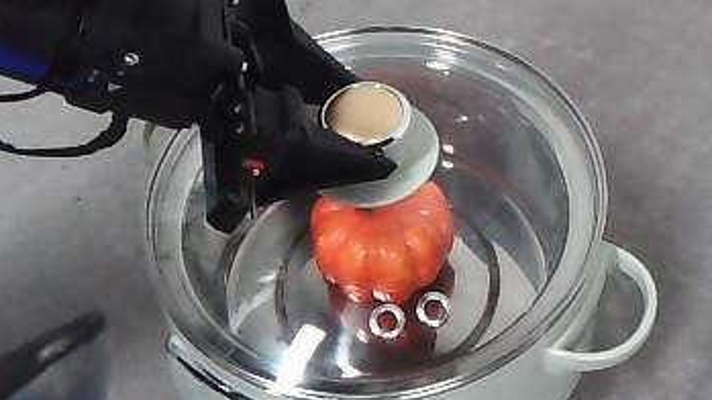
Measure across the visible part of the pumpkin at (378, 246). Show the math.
Physical size ≈ 7.7 cm
Endpoints: (315, 255), (453, 236)
Size in pixels = √((453 − 315)² + (255 − 236)²) = 139 px
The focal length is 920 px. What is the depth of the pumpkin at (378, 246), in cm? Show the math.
Depth = focal length × physical size ÷ size in pixels = 920 × 7.7 ÷ 139 = 51.0 cm
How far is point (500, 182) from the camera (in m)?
0.56
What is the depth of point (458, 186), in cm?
57.9
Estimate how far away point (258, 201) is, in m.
0.41
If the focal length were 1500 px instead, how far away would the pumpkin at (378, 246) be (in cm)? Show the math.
Depth = focal length × physical size ÷ size in pixels = 1500 × 7.7 ÷ 139 = 83.1 cm
